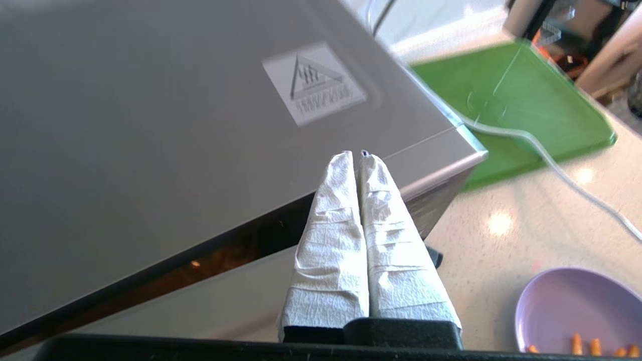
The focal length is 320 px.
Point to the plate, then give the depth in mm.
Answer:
(577, 311), 430 mm

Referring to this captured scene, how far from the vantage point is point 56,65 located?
0.283 meters

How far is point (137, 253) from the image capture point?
188 mm

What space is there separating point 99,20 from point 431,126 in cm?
33.0

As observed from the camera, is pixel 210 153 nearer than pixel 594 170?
Yes

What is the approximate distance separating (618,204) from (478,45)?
0.393m

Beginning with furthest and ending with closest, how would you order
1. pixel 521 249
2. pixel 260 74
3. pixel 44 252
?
pixel 521 249 > pixel 260 74 > pixel 44 252

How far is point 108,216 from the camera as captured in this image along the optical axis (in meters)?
0.201

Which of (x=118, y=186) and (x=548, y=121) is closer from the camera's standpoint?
(x=118, y=186)

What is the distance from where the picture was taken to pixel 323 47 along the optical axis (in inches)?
10.31

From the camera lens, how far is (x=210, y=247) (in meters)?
0.191

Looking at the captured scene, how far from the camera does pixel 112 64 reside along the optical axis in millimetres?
277

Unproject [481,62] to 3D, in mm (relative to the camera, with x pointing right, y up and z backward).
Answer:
(312, 229, -628)

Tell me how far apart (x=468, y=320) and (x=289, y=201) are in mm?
365

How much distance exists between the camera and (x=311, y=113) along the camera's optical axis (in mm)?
229

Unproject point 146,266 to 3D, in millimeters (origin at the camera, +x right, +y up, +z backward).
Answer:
(-100, -50, -183)

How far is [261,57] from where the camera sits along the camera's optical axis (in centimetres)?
26.3

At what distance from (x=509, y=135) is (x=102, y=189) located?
1.888 feet
